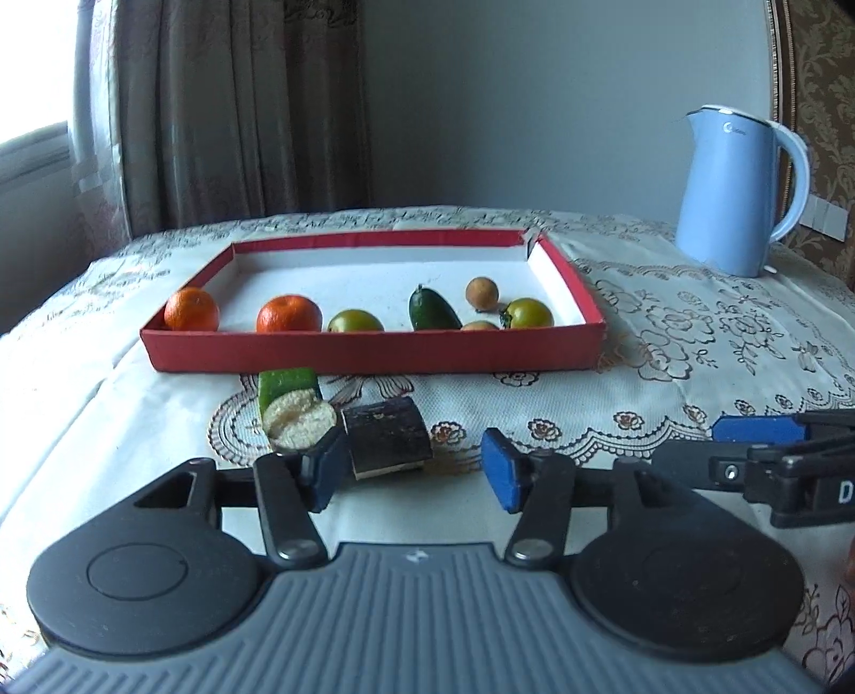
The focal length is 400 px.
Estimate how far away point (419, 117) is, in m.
1.11
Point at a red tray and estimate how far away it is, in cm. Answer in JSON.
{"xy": [369, 358], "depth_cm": 23.5}
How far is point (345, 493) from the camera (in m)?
0.17
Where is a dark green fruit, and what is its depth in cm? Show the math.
Position in the image: (432, 310)
Edges: (408, 308), (451, 306)
Size in pixels = √((451 − 408)² + (308 − 306)²) = 43 px
Real size ≈ 2.7 cm
Depth = focal length × real size ÷ size in pixels = 400 × 2.7 ÷ 43 = 25.1 cm
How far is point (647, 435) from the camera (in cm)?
19.2
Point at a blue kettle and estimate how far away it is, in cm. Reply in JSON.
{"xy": [740, 187], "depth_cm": 36.7}
